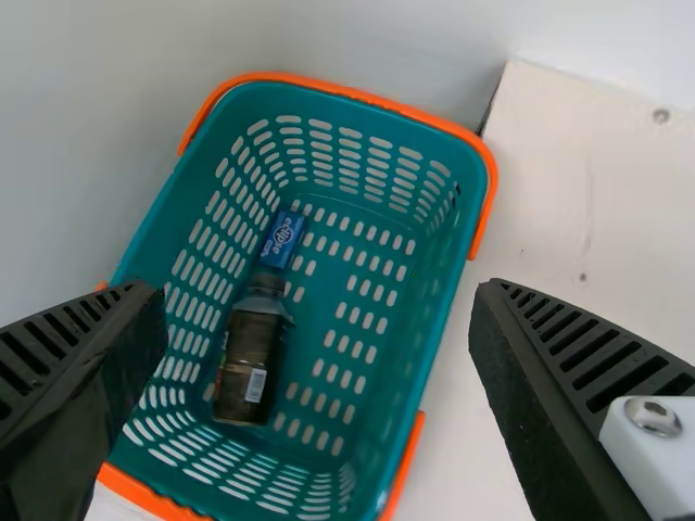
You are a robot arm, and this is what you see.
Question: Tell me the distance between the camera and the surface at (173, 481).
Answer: ~318 mm

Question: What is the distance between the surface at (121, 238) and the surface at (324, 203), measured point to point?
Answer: ~249 mm

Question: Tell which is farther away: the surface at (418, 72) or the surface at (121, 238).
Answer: The surface at (418, 72)

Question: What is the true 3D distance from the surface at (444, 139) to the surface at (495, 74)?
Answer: ~168 mm

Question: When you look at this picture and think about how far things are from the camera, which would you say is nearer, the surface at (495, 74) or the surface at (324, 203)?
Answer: The surface at (495, 74)

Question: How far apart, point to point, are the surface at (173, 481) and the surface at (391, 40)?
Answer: ~505 mm

